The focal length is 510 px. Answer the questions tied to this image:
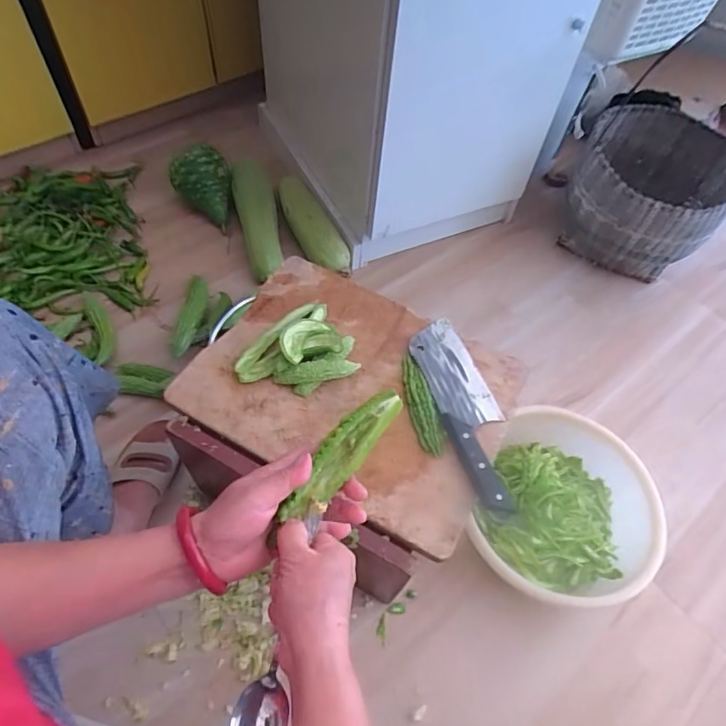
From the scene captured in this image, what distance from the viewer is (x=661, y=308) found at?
106.3 centimetres

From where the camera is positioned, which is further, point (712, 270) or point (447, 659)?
point (712, 270)

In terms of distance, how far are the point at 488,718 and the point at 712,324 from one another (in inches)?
34.37

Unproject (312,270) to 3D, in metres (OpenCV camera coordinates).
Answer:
(-0.075, -0.137, 0.747)

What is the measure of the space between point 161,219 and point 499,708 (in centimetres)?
110.3

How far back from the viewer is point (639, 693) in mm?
686

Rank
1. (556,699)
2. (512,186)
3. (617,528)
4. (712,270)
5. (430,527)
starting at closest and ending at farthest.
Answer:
(430,527), (556,699), (617,528), (512,186), (712,270)

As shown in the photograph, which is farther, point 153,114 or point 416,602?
point 153,114

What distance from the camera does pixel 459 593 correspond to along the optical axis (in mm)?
761

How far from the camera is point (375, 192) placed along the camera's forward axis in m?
0.948

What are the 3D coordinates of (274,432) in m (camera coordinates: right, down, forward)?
(-0.107, 0.084, 0.611)

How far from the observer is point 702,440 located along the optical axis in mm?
918

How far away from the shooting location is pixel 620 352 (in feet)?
3.281

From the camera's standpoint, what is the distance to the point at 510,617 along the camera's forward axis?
29.46 inches

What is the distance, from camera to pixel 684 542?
0.805m

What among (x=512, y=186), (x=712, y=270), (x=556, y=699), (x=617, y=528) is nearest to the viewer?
(x=556, y=699)

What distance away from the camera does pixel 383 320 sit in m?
0.704

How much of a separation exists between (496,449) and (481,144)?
0.610 metres

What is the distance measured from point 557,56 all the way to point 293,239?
590mm

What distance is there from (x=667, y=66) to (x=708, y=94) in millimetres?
161

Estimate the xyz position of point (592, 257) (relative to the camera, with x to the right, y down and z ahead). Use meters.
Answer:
(0.496, -0.227, 1.094)

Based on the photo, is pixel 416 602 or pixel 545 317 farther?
pixel 545 317

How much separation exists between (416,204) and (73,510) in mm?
746
